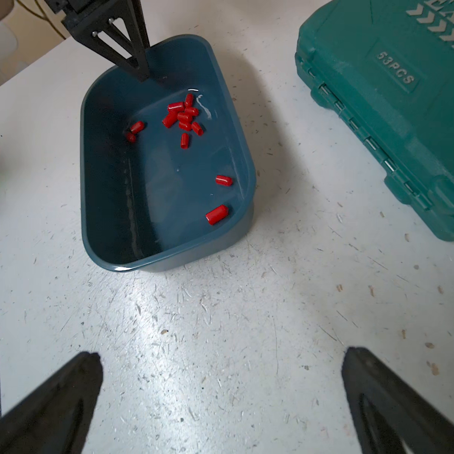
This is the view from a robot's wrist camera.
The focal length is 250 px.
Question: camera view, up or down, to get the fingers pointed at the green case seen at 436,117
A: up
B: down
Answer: A

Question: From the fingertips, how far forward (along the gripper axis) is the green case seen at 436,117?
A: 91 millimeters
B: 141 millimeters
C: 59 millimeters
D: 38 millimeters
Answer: B

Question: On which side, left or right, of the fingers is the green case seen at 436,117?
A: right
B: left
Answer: A

